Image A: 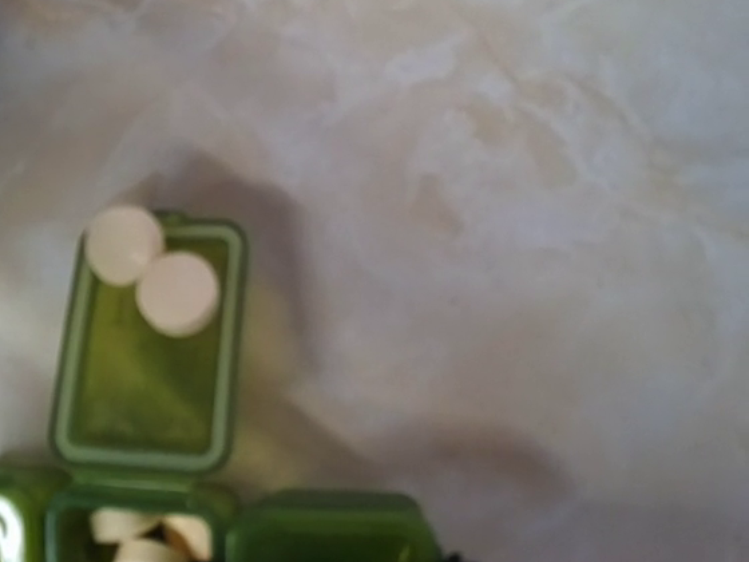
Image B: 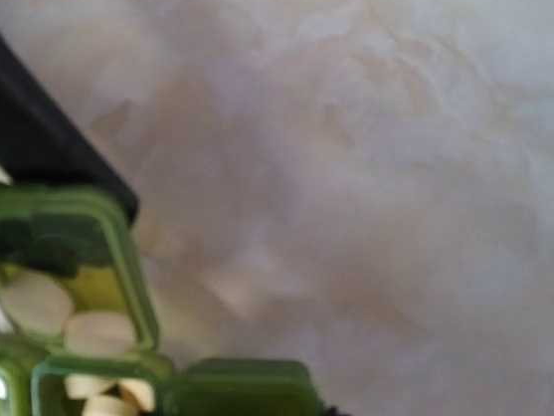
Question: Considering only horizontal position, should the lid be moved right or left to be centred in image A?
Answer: right

